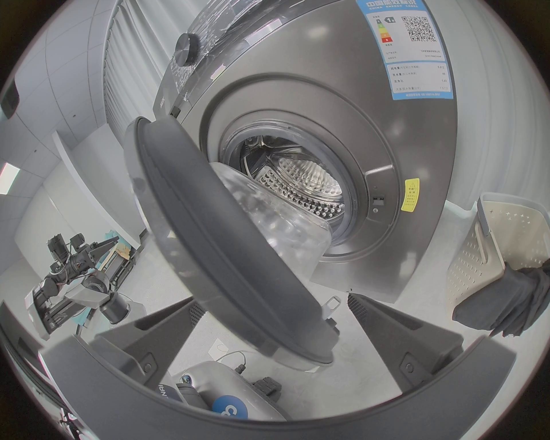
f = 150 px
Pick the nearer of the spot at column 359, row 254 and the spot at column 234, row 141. The spot at column 234, row 141.
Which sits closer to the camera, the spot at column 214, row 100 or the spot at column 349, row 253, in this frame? The spot at column 214, row 100.
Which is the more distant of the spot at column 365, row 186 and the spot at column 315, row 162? The spot at column 315, row 162.
